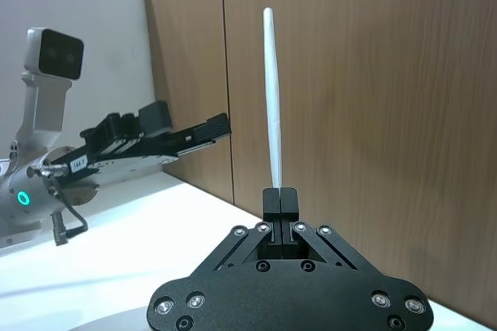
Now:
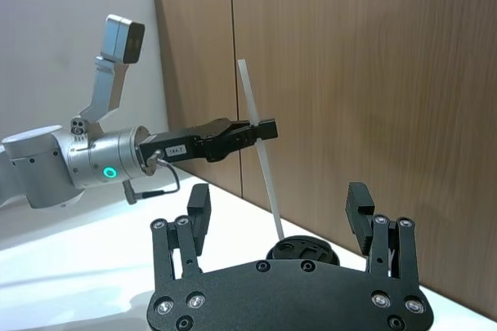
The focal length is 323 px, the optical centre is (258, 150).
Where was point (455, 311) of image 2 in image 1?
[446, 316]
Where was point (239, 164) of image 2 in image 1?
[231, 171]
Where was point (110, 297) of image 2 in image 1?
[99, 306]
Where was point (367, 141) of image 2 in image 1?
[359, 147]
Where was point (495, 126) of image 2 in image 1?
[485, 134]
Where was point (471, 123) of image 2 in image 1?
[461, 131]
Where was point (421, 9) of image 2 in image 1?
[412, 17]
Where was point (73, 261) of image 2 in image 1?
[59, 269]
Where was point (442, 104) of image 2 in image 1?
[433, 111]
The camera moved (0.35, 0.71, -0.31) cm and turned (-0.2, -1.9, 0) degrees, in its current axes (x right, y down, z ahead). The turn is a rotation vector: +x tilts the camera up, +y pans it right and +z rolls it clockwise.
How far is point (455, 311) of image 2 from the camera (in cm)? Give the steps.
In image 1: (446, 316)
Lens distortion: small
Corrected for the turn = (446, 316) rotated by (0.2, 1.9, 0) degrees = (460, 318)
Disparity in y = 318 - 311 = 7 px, too small to triangulate
Depth by eye ≈ 41.8 cm
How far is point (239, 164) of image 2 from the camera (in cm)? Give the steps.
In image 1: (231, 171)
Lens distortion: small
Corrected for the turn = (231, 171) rotated by (0.2, 1.9, 0) degrees = (242, 170)
Disparity in y = 170 - 164 = 6 px, too small to triangulate
Depth by eye ≈ 76.3 cm
